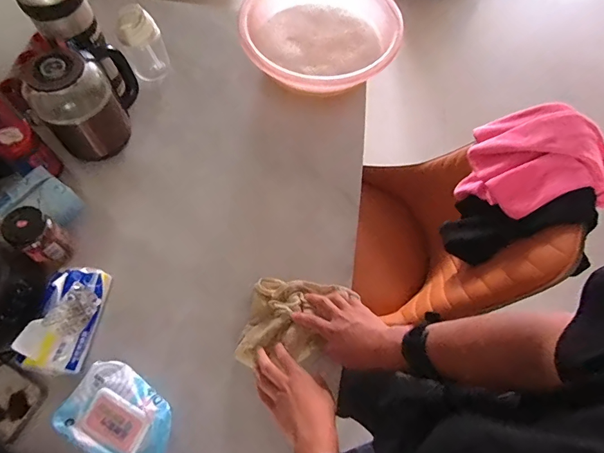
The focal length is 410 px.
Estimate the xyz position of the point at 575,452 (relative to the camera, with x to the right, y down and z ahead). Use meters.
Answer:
(0.165, 0.136, 0.259)

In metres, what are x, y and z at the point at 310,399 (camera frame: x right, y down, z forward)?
(0.011, 0.240, 0.586)

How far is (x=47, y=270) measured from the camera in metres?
0.730

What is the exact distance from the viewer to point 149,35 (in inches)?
32.76

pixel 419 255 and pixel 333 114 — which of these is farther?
pixel 419 255

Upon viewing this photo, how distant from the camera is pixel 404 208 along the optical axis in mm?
1115

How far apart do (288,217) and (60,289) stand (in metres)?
0.420

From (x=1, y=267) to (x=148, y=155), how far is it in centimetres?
33.8

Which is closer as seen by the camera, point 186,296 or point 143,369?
point 143,369

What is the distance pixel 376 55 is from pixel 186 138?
466mm

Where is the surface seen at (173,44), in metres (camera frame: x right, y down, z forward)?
(-0.314, -0.446, 0.957)

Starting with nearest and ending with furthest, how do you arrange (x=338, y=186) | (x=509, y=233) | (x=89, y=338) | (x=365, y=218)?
1. (x=89, y=338)
2. (x=509, y=233)
3. (x=338, y=186)
4. (x=365, y=218)

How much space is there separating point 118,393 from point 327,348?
325mm

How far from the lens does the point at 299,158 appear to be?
2.687 ft

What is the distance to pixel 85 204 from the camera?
0.793 meters

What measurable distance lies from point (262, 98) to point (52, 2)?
41.8 centimetres

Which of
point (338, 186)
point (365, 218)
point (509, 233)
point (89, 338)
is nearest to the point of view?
point (89, 338)

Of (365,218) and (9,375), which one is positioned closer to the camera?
(9,375)

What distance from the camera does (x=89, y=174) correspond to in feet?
2.717

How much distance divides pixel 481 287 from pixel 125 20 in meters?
0.865

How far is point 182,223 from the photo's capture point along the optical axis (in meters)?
0.820

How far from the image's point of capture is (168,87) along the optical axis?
3.031 ft

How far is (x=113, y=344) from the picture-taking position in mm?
696
